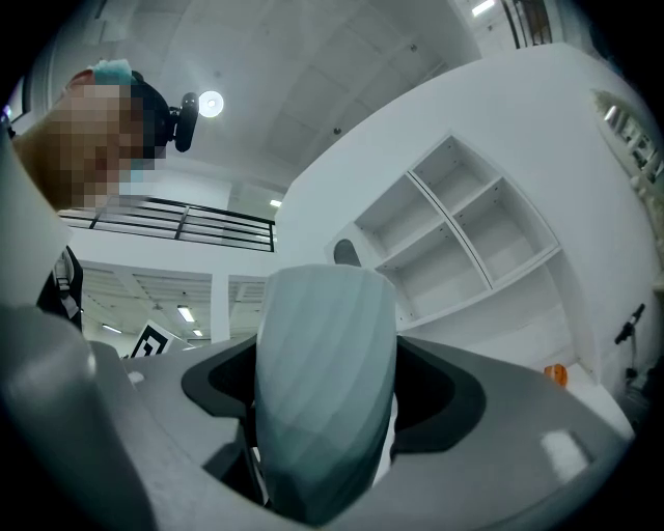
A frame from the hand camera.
**I need to know which is nearer the camera, pixel <218, 281> or the cup at <324, 389>.**
the cup at <324, 389>

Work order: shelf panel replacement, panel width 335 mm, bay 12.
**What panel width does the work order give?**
The work order gives a panel width of 335 mm.

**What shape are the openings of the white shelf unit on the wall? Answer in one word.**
Rectangular

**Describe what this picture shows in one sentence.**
A gripper holds a pale blue-green ridged object in a white room, with empty shelves on one side and a person with a blurred face on the other.

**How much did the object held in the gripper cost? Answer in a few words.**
Can't tell from the photo.

